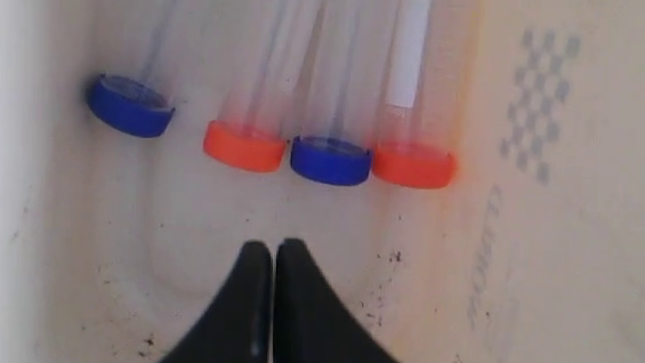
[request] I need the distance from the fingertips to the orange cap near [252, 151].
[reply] 110 mm.
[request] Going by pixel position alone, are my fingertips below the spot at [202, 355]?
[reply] No.
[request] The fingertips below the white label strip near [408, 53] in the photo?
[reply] Yes.
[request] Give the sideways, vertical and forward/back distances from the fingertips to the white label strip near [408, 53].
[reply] 59 mm right, 19 mm up and 139 mm forward.
